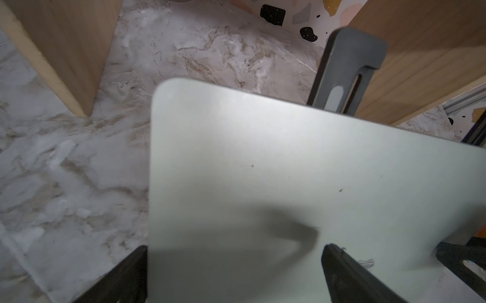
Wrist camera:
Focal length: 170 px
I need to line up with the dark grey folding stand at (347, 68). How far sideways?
right: 5.1 cm
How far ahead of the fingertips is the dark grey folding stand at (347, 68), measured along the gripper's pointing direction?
2.9 cm
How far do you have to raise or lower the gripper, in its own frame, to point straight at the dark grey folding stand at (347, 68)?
up: 8.7 cm
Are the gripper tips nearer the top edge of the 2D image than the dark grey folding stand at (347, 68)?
no
